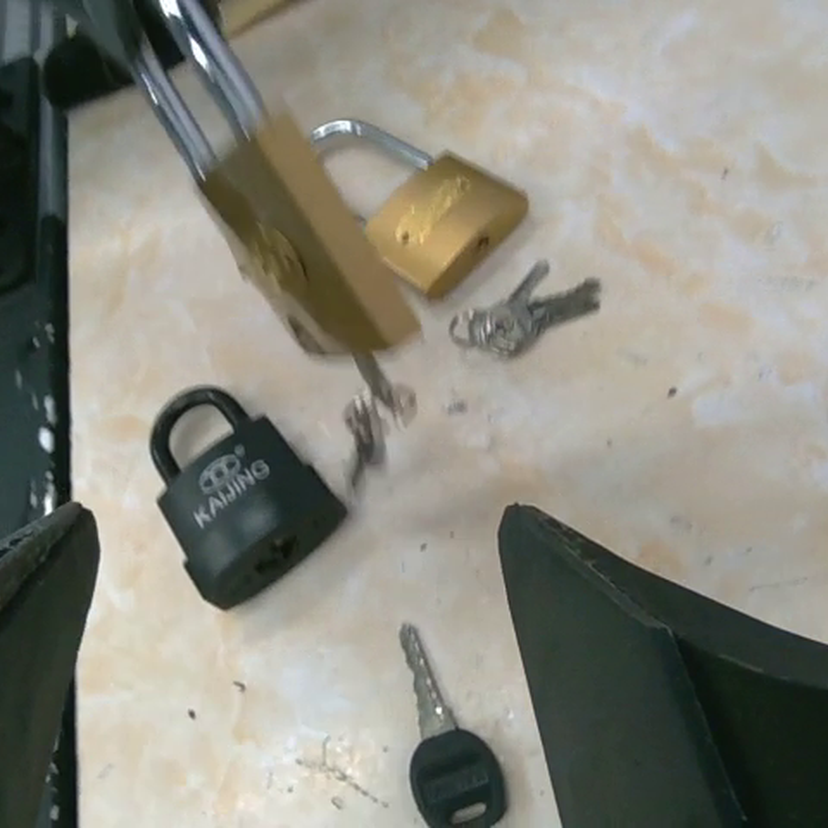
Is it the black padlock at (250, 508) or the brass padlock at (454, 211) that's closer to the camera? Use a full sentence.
In the depth comparison of the black padlock at (250, 508) and the brass padlock at (454, 211), the closer one is the black padlock.

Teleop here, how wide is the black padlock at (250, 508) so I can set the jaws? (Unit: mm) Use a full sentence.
To fit around the black padlock at (250, 508), the fingers should spread 51 mm.

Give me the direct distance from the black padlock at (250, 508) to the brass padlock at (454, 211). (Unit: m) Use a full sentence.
The 3D distance between the black padlock at (250, 508) and the brass padlock at (454, 211) comes to 0.141 m.

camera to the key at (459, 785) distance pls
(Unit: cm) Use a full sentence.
The estimated depth of the key at (459, 785) from the camera is 21.4 cm.

